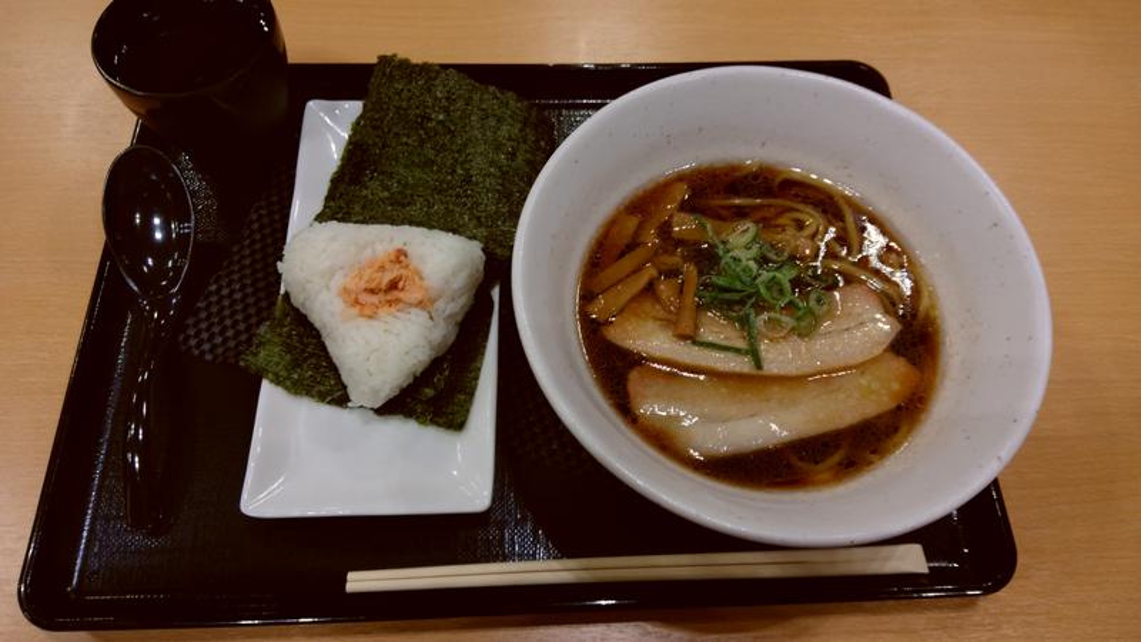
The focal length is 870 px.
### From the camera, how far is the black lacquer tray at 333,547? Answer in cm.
Maybe 33.1 centimeters.

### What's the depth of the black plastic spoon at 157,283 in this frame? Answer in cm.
Approximately 37.1 centimeters.

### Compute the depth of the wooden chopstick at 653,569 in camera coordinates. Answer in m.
It's roughly 0.316 meters from the lens.

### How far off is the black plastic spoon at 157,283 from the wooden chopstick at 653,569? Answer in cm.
I'd say 23.9 centimeters.

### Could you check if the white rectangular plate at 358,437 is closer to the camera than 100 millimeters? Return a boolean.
false

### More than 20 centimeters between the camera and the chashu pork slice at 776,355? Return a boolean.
true

